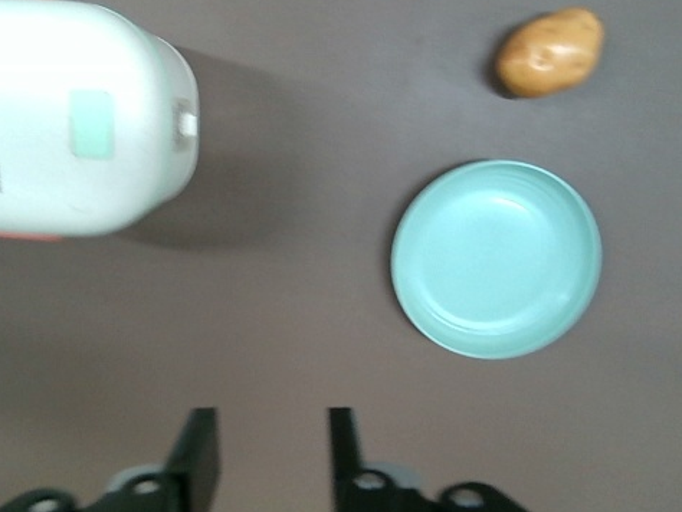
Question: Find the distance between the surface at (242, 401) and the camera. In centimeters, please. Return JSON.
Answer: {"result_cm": 60.1}

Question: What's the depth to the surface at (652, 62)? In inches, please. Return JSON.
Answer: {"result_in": 20.8}

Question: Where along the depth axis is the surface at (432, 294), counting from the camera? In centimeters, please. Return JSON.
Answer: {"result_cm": 56.9}

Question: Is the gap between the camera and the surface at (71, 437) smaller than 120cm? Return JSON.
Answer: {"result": true}

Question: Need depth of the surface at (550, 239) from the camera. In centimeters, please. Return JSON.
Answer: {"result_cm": 55.9}

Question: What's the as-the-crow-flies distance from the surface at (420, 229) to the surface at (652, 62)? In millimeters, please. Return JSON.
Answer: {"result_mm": 268}

